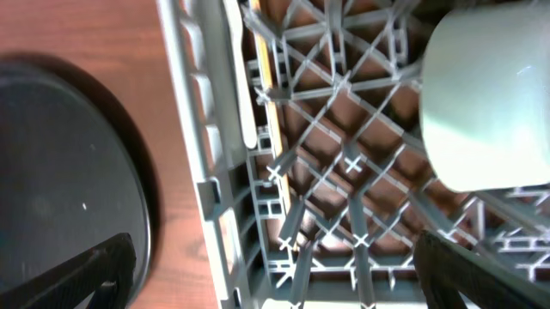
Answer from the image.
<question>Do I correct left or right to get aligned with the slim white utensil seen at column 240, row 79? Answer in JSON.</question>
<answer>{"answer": "left"}</answer>
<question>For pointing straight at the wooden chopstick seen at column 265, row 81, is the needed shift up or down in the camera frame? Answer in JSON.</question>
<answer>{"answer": "up"}</answer>
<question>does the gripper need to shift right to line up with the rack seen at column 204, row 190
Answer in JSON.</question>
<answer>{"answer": false}</answer>
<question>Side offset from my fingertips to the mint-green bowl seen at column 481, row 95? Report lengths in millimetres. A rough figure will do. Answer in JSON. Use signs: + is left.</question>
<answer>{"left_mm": -109}</answer>
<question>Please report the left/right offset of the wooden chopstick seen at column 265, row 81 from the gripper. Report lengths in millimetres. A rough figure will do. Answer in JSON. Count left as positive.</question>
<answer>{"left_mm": 7}</answer>
